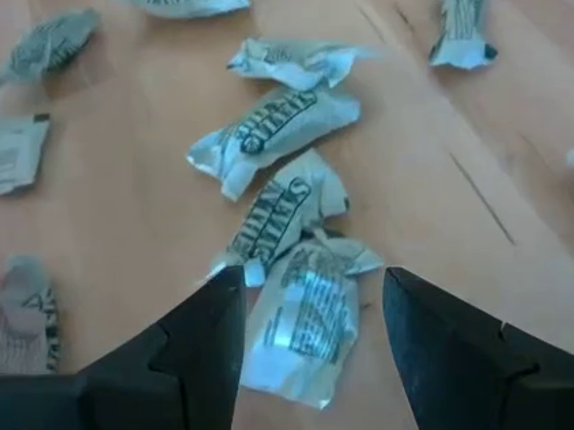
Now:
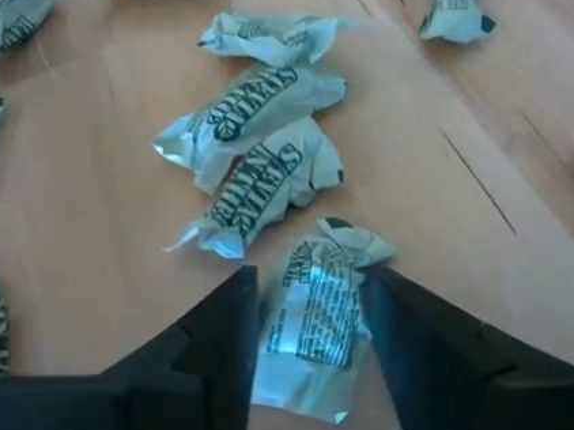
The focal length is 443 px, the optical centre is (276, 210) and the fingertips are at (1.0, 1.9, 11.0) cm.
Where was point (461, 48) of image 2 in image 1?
[466, 73]
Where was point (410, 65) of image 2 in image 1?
[418, 88]
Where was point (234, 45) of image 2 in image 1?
[260, 69]
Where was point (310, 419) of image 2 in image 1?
[298, 404]
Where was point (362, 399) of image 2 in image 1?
[348, 389]
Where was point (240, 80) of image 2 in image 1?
[265, 100]
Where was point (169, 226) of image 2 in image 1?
[198, 231]
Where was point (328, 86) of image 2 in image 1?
[344, 108]
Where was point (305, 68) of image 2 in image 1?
[324, 91]
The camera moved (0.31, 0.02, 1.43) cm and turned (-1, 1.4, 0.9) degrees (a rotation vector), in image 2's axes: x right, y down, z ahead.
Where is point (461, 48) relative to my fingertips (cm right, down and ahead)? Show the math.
Same point in image 1: (466, 73)
Lens distortion: small
Corrected for the turn = (466, 73) rotated by (1, -1.4, -0.9) degrees = (452, 63)
Parallax in y = 63 - 48 = 15 px
Pixels from centre = 63 - 210 = -147 px
Depth = (focal length * move down - pixels from centre * move ahead) / parallax = (443 * 0.02 - (-147) * 1.43) / 15 = (8.86 - (-210.21)) / 15 = 219.07 / 15 = 14.6 cm
Right of the camera = (x - centre x) * depth / focal length = (461 - 276) * 14.6 / 443 = 6.1 cm
Down from the camera = (y - centre y) * depth / focal length = (48 - 210) * 14.6 / 443 = -5.3 cm
Offset = (right, down, depth) - fingertips = (6.1, -5.3, 14.6) - (1.0, 1.9, 11.0) = (5.1, -7.2, 3.6) cm
Is that point where the fingertips would close? no
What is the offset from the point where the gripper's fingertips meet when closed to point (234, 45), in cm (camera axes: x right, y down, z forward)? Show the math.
Same point in image 1: (260, 69)
Lens distortion: small
Corrected for the turn = (260, 69) rotated by (1, -1.4, -0.9) degrees = (247, 61)
Parallax in y = 61 - 45 = 16 px
Pixels from centre = 61 - 210 = -149 px
Depth = (focal length * move down - pixels from centre * move ahead) / parallax = (443 * 0.02 - (-149) * 1.43) / 16 = (8.86 - (-213.07)) / 16 = 221.93 / 16 = 13.9 cm
Right of the camera = (x - centre x) * depth / focal length = (234 - 276) * 13.9 / 443 = -1.3 cm
Down from the camera = (y - centre y) * depth / focal length = (45 - 210) * 13.9 / 443 = -5.2 cm
Offset = (right, down, depth) - fingertips = (-1.3, -5.2, 13.9) - (1.0, 1.9, 11.0) = (-2.3, -7.1, 2.9) cm
Is that point where the fingertips would close? no
